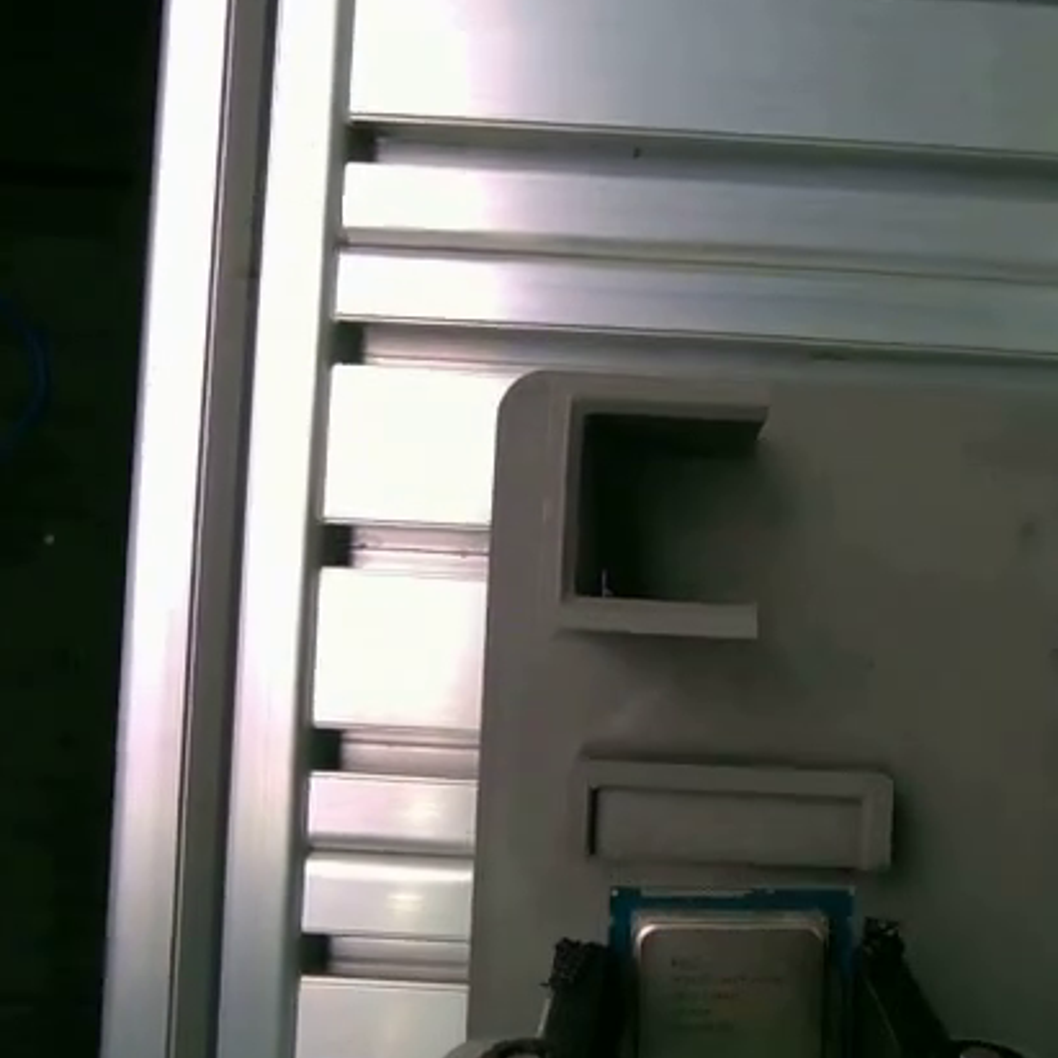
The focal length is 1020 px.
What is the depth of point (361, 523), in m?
0.199
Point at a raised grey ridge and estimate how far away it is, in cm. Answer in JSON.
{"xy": [737, 822], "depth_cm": 18.3}
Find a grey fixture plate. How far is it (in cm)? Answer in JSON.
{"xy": [1007, 801], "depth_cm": 19.2}
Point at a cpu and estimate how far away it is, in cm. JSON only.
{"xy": [729, 1015], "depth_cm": 14.8}
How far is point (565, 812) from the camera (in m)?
0.190
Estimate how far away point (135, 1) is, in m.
1.031
